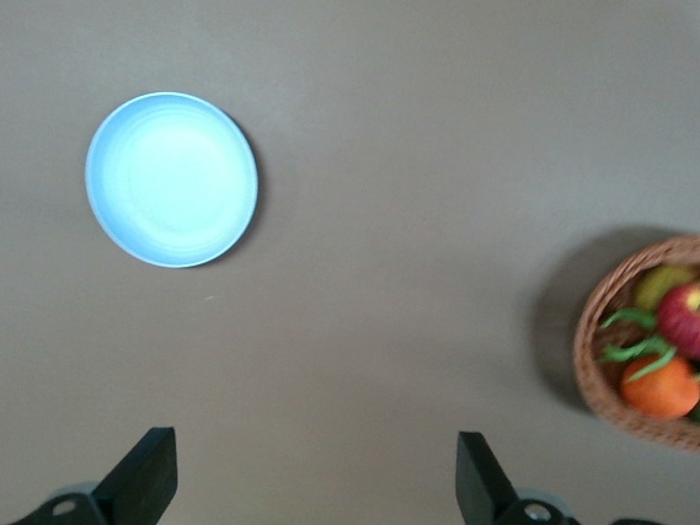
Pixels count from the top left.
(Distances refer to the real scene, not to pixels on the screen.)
From the point at (442, 71) to the point at (290, 439) it is 48.7 cm.
The distance separating the blue plate at (170, 178) and the point at (501, 73) is roughly 39.9 cm.
In this image, the depth of the blue plate at (170, 178) is roughly 56.3 cm.
The estimated depth of the point at (182, 96) from the camera is 53.8 cm.
As the crow flies, the point at (625, 256) to the point at (620, 378) is 14.4 cm.
In this image, the depth of the point at (442, 71) is roughly 54.2 cm.
From the viewpoint of this photo, the point at (620, 378) is 55.3 cm away.
The point at (331, 232) has a depth from the camera of 57.3 cm.
